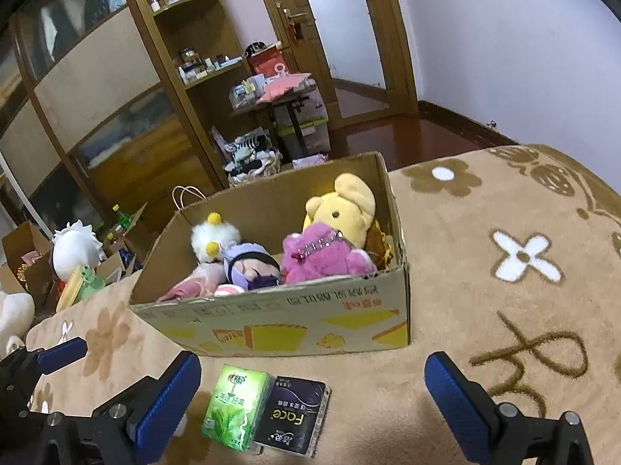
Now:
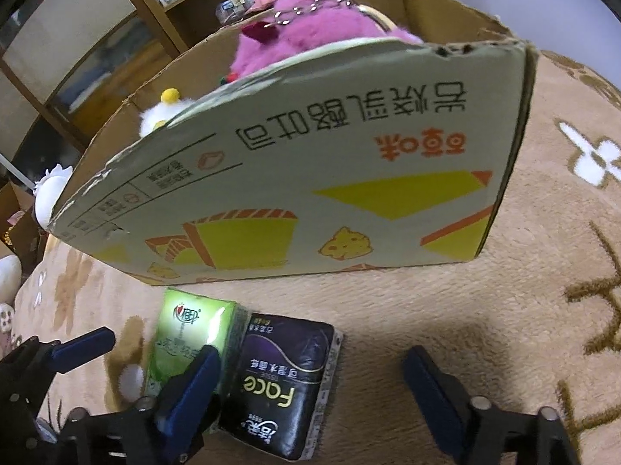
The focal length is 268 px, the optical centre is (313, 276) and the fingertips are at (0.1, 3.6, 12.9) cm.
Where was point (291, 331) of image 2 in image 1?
[301, 386]
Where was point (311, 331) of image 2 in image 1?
[313, 386]
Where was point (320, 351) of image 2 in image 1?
[317, 396]
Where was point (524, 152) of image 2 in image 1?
[454, 269]
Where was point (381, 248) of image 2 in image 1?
[350, 342]
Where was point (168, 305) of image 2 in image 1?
[225, 373]
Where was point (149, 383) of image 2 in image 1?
[206, 421]
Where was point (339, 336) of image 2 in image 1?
[327, 390]
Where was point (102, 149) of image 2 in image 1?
[164, 249]
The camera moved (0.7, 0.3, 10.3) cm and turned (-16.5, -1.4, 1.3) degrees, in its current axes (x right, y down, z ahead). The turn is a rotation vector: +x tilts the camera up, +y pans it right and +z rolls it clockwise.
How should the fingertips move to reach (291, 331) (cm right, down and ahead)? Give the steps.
In image 1: (301, 386)
Lens distortion: too large to triangulate
Estimated depth ~ 11.6 cm
Right of the camera = (x - centre x) * depth / focal length = (291 - 313) * 11.6 / 268 = -1.0 cm
Down from the camera = (y - centre y) * depth / focal length = (331 - 276) * 11.6 / 268 = 2.4 cm
Offset = (right, down, depth) - fingertips = (-1.0, 2.4, 11.6) - (0.1, 3.6, 12.9) = (-1.1, -1.2, -1.3) cm
If I closed now, would that point be between the fingertips? maybe
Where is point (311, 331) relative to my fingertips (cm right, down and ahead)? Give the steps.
In image 1: (313, 386)
Lens distortion: too large to triangulate
Estimated depth ~ 11.4 cm
Right of the camera = (x - centre x) * depth / focal length = (311 - 313) * 11.4 / 268 = -0.1 cm
Down from the camera = (y - centre y) * depth / focal length = (331 - 276) * 11.4 / 268 = 2.3 cm
Offset = (right, down, depth) - fingertips = (-0.1, 2.3, 11.4) - (0.1, 3.6, 12.9) = (-0.2, -1.3, -1.5) cm
If I closed now, would that point be between the fingertips? maybe
